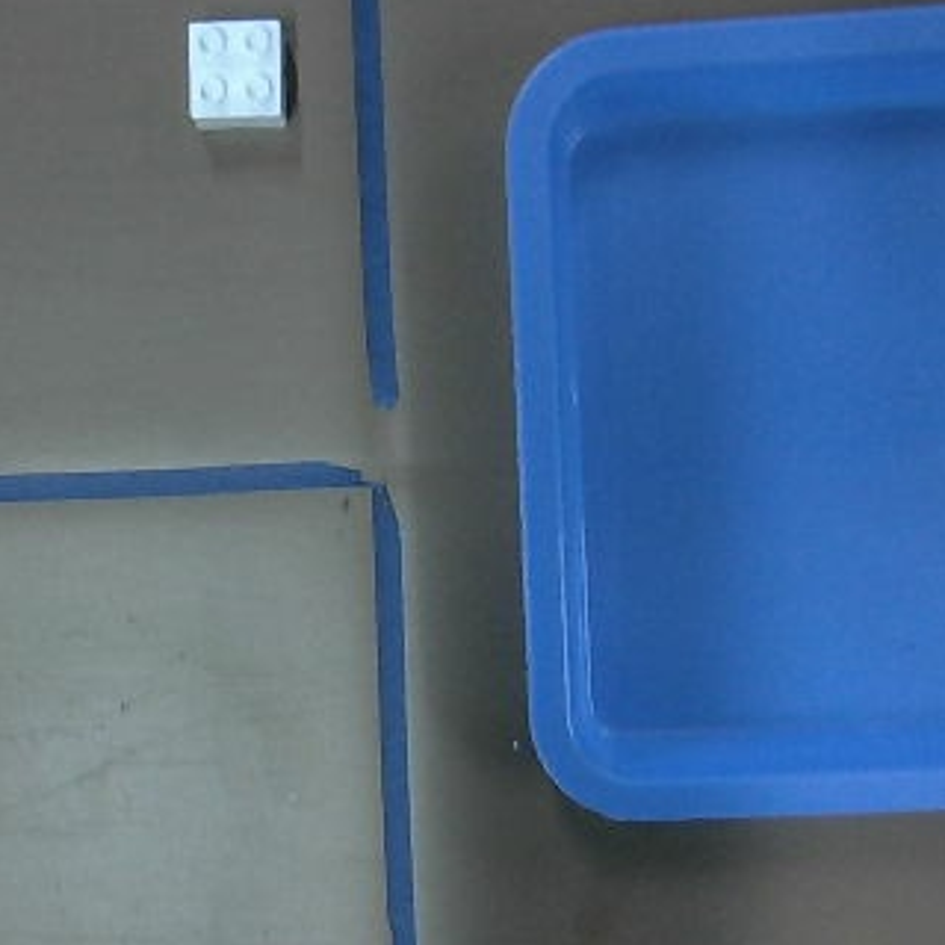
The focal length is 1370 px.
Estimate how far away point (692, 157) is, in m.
0.484
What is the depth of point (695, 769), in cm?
48.8
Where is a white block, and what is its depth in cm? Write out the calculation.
Position in the image: (237, 81)
Edge pixels: (237, 22), (237, 125)
Size in the image = 125 - 22 = 103 px
True size: about 3.6 cm
Depth = focal length * true size / size in the image = 1370 * 3.6 / 103 = 47.9 cm
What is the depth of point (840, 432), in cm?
49.1
